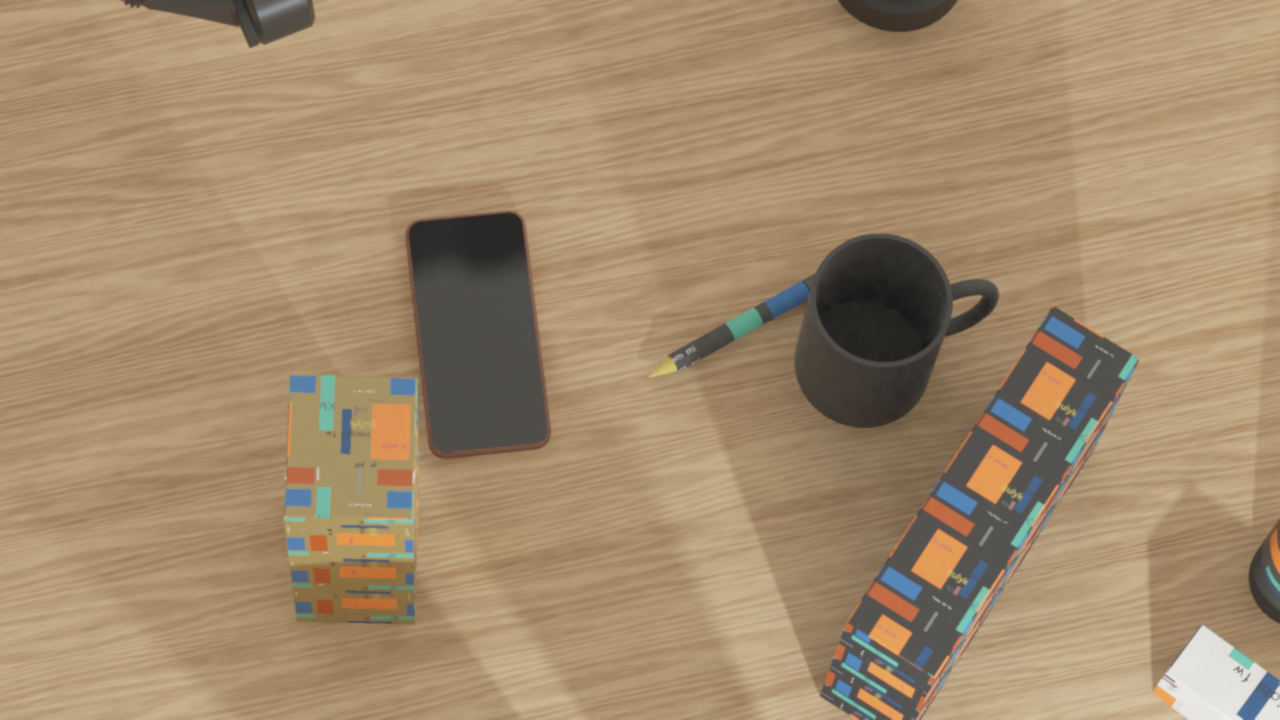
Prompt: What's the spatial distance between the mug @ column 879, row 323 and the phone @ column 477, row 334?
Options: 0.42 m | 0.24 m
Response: 0.24 m

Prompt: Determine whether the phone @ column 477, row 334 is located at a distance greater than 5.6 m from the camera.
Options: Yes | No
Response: No

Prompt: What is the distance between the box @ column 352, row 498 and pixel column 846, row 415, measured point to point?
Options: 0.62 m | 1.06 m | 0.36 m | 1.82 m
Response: 0.36 m

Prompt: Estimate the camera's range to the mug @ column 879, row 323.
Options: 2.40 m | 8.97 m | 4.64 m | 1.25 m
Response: 2.40 m

